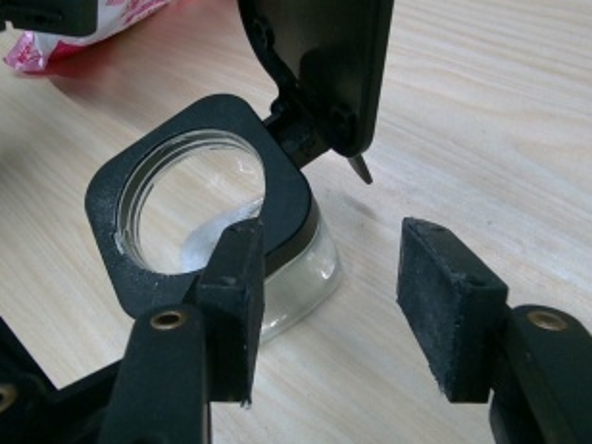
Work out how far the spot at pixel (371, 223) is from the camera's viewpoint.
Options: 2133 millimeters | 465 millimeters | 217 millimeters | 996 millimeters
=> 217 millimeters
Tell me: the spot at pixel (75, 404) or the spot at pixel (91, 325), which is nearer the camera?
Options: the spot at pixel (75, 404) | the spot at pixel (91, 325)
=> the spot at pixel (75, 404)
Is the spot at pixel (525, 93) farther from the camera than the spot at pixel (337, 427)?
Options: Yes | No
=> Yes
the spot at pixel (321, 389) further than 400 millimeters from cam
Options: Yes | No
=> No
